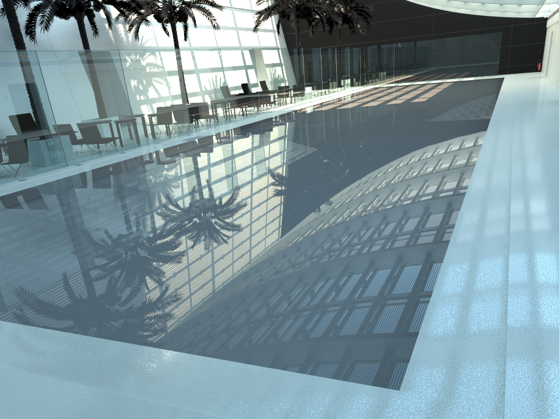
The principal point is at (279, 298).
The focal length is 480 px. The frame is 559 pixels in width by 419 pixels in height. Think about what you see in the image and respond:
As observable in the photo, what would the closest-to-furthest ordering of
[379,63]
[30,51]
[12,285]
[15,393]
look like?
[15,393] → [12,285] → [30,51] → [379,63]

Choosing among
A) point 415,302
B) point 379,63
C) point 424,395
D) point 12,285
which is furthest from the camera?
point 379,63

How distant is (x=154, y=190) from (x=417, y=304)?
6320 mm

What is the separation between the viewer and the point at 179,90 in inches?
627

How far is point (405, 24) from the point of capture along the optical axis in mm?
34409

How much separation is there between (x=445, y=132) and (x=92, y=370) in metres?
11.0

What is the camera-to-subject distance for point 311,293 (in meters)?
4.13

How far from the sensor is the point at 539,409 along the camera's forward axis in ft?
8.20

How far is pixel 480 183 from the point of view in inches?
276

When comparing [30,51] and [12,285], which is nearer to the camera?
[12,285]

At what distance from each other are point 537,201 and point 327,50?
85.3 feet

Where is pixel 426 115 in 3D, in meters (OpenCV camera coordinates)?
(4.75, -5.90, 15.41)

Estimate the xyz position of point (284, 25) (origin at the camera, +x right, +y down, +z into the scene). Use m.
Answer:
(0.41, -21.63, 37.74)

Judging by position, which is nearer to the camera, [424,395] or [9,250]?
[424,395]

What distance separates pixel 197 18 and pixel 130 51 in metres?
17.0

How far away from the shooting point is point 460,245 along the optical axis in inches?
190

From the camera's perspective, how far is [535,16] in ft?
101

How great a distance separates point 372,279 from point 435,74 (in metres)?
35.0

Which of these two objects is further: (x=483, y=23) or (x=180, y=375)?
(x=483, y=23)

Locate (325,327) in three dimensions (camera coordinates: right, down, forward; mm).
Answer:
(347, 223, 3578)

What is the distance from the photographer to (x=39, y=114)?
36.9 feet

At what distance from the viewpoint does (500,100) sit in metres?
17.8

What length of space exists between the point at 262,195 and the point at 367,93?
24.4 meters
